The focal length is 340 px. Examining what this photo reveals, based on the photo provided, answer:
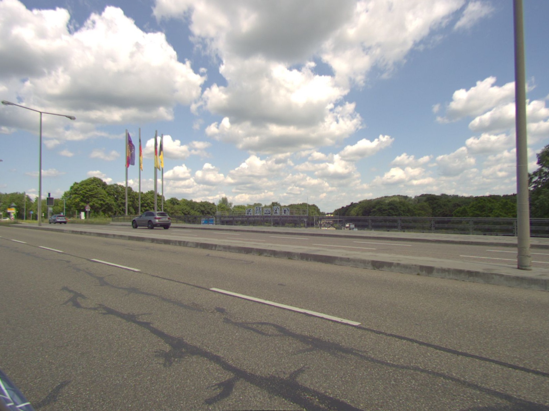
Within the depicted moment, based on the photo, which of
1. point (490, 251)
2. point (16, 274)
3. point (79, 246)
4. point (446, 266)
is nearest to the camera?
point (446, 266)

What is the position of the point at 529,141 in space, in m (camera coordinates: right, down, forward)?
(4.84, -1.18, 6.62)

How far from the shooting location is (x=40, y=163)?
30.2 m

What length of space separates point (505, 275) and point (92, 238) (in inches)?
727

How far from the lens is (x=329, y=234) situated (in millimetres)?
23665

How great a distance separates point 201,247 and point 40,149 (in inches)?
1042

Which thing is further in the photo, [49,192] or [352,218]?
[49,192]

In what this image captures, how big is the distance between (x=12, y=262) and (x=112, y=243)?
5385mm

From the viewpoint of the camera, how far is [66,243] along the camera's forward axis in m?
16.0

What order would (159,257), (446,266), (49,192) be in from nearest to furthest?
(446,266)
(159,257)
(49,192)

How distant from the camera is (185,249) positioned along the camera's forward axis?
41.0 ft

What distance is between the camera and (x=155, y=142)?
7531 cm

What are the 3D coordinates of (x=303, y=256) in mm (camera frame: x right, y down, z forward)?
(787, 1337, 9278)

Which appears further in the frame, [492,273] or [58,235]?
[58,235]

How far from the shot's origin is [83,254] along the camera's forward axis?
457 inches

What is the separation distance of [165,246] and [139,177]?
64708mm

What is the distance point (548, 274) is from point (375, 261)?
3.03 m

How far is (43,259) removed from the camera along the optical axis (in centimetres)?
1054

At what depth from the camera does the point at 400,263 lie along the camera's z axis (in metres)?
7.56

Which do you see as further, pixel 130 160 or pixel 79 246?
pixel 130 160

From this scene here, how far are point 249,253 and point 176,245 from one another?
4238mm

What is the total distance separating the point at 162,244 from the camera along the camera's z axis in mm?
14211

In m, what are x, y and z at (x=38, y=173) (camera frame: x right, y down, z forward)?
(-20.99, -2.74, 30.03)
